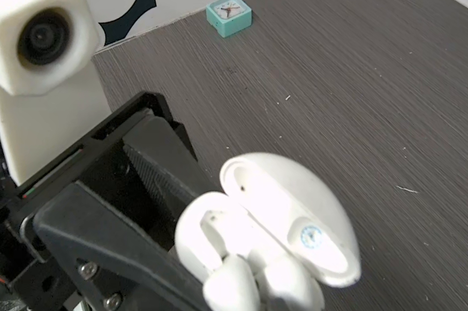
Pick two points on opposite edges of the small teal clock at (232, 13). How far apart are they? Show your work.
Real size ~ 6.9 cm
Opposite edges: (211, 24), (247, 6)
Apparent size = sqrt((247 - 211)**2 + (24 - 6)**2) = 40 px
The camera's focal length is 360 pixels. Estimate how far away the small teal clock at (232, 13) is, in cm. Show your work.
Distance from the camera = focal length * real size / apparent size = 360 * 6.9 / 40 = 62.1 cm
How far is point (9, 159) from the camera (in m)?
0.139
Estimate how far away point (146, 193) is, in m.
0.157
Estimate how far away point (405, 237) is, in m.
0.394
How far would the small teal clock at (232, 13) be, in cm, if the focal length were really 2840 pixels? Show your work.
Distance from the camera = focal length * real size / apparent size = 2840 * 6.9 / 40 = 489.9 cm
